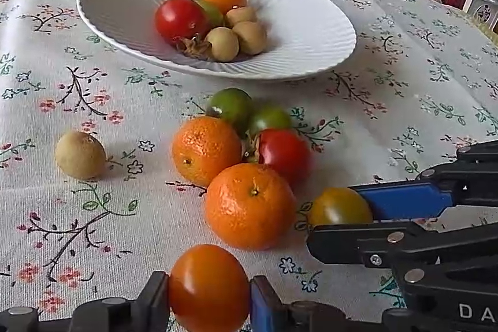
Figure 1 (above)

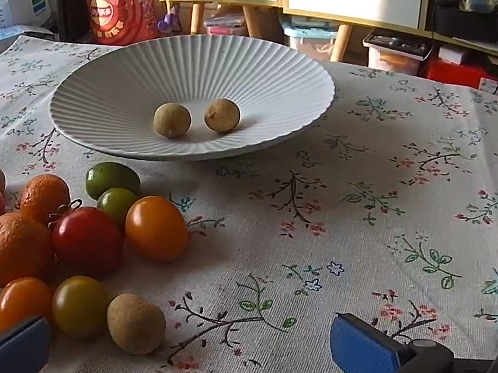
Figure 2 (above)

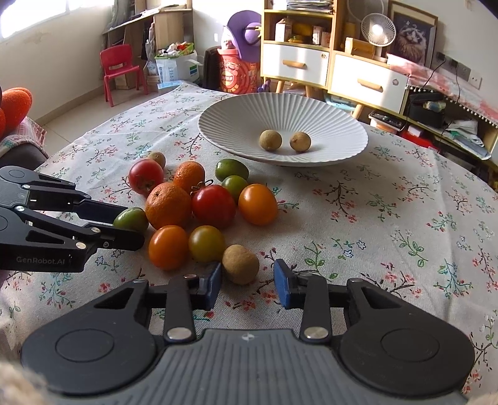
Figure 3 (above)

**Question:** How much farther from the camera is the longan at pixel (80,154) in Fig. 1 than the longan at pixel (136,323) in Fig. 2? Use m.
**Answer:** 0.032 m

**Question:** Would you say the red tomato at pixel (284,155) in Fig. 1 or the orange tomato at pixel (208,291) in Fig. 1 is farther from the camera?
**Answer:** the red tomato

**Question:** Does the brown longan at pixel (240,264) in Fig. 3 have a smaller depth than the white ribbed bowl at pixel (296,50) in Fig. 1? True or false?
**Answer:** true

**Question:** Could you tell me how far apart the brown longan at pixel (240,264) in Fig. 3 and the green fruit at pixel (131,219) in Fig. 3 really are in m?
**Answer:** roughly 0.099 m

